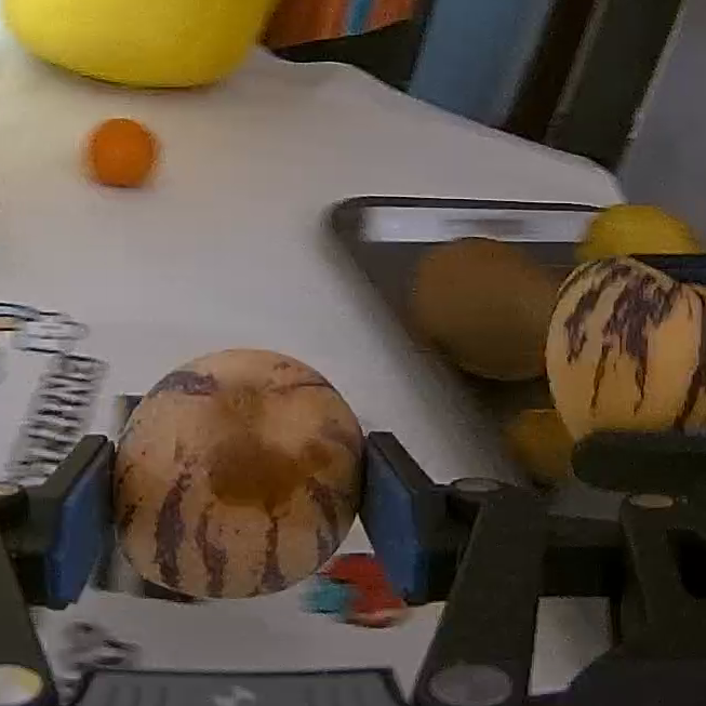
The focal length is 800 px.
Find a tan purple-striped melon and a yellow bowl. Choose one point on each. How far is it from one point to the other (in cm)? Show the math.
Tan purple-striped melon: pixel (237, 473), depth: about 13.5 cm
Yellow bowl: pixel (142, 8), depth: about 41.7 cm
Difference in the image plane: about 18.0 cm
Depth difference = 41.7 - 13.5 = 28.2 cm
Distance = sqrt(difference in the image plane^2 + depth difference^2) = sqrt(18.0^2 + 28.2^2) = 33.5 cm
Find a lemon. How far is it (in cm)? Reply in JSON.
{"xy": [633, 230], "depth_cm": 33.9}
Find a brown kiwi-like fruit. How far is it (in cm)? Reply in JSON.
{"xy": [482, 304], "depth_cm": 28.2}
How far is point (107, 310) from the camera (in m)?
0.283
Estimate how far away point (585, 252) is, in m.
0.354
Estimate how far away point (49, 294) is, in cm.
28.2
